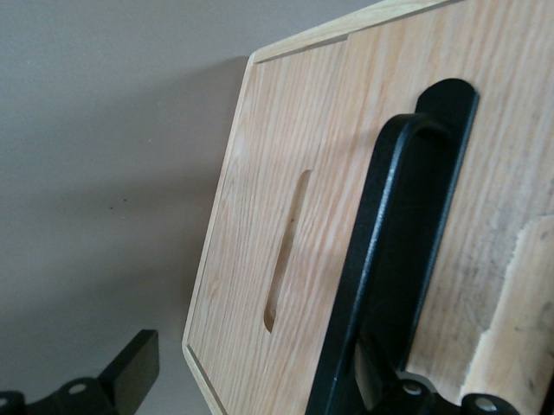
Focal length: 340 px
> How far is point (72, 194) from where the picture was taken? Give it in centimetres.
Its depth is about 29.4 cm.
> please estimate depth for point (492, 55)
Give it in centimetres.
Estimated at 13.8 cm.
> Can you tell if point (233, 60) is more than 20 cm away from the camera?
Yes.
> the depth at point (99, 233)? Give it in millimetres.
The depth is 314 mm.
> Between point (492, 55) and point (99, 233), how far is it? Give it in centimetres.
It's about 32.3 cm.
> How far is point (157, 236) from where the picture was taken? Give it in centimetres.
Its depth is about 34.4 cm.
